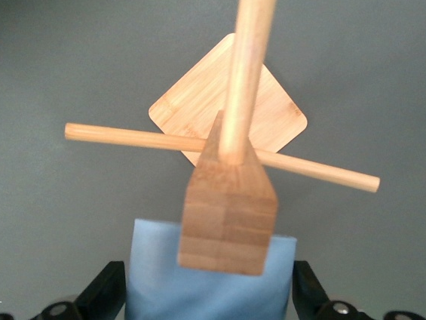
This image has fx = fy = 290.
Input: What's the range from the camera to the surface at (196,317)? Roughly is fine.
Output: 121 mm
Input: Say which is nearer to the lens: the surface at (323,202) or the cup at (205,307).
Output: The cup at (205,307)
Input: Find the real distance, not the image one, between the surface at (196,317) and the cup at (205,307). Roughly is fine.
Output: 5 mm
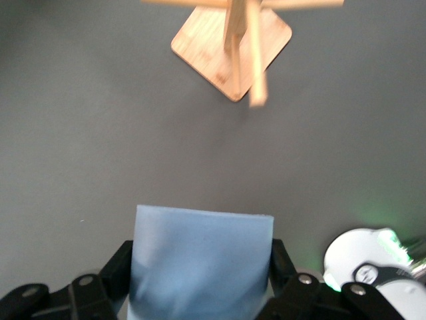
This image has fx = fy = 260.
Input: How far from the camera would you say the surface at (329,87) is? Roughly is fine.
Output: 494 mm
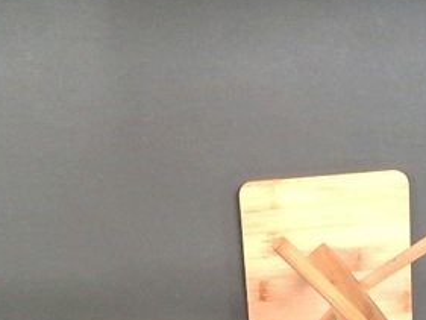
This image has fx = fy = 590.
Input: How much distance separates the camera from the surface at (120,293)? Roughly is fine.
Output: 583 mm
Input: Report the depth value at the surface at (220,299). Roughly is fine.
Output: 582 mm
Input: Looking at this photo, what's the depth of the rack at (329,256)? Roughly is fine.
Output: 540 mm
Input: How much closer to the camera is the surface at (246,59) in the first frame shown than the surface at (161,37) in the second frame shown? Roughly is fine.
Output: 386 mm
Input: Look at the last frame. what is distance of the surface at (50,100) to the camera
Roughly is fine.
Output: 574 mm
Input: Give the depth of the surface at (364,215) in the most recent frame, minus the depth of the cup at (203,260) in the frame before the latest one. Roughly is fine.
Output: 450 mm
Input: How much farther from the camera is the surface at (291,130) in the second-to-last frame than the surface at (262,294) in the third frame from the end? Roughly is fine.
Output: 393 mm
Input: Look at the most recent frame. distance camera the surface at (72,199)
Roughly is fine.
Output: 579 mm
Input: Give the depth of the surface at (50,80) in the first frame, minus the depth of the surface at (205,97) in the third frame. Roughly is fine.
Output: -160 mm
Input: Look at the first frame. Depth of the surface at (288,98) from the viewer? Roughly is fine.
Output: 398 mm
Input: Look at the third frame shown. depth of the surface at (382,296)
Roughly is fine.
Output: 573 mm
